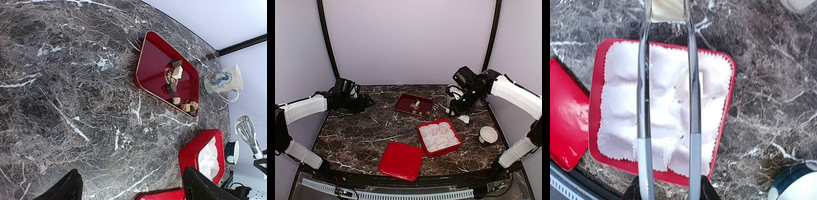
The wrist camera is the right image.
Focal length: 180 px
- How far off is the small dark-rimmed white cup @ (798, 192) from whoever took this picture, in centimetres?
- Approximately 21 cm.
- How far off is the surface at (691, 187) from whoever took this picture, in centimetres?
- Approximately 7 cm.
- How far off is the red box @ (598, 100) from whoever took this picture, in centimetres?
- Approximately 24 cm.
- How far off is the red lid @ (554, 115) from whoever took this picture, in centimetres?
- Approximately 29 cm.
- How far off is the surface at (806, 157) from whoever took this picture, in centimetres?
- Approximately 26 cm.
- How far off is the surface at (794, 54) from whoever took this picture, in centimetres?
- Approximately 24 cm.
